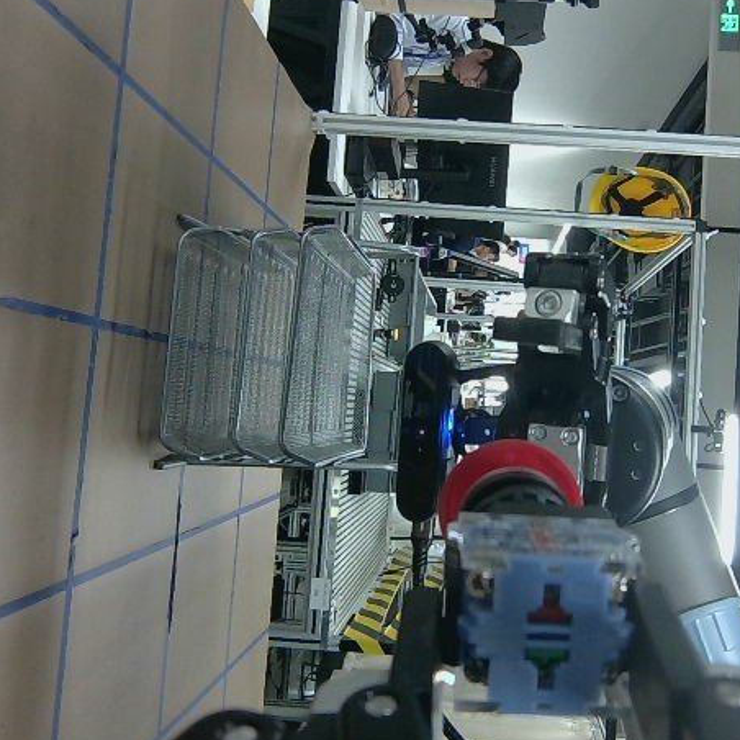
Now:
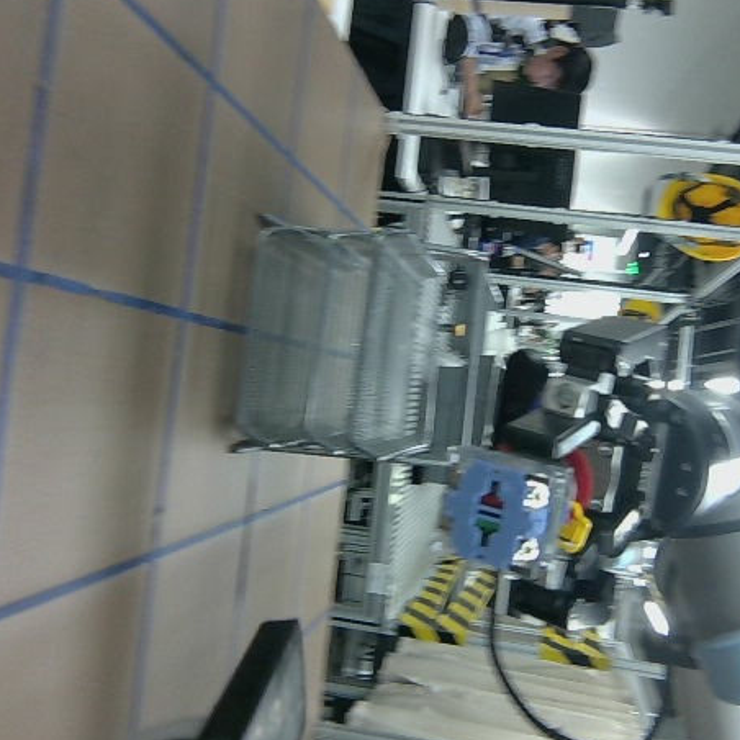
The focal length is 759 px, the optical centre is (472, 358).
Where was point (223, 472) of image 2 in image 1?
[146, 490]
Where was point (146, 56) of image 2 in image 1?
[41, 44]
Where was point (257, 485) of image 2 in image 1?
[185, 502]
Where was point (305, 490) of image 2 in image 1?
[238, 505]
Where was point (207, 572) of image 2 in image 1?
[133, 596]
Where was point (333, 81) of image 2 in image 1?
[252, 75]
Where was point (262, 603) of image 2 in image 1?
[193, 628]
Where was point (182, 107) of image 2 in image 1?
[85, 100]
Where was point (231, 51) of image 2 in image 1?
[138, 42]
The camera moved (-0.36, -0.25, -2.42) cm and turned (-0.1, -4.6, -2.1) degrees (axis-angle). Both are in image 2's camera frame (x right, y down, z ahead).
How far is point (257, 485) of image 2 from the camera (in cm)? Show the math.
In image 1: (185, 502)
Lens distortion: small
Corrected for the turn = (185, 502) rotated by (0.1, 4.6, 2.1) degrees = (248, 488)
Shift in x = 248 - 257 = -9 px, too small to triangulate
Depth by eye ≈ 95.1 cm
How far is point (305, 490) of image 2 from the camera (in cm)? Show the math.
In image 1: (238, 505)
Lens distortion: small
Corrected for the turn = (238, 505) rotated by (0.1, 4.6, 2.1) degrees = (298, 493)
Shift in x = 298 - 305 = -7 px, too small to triangulate
Depth by eye ≈ 112.9 cm
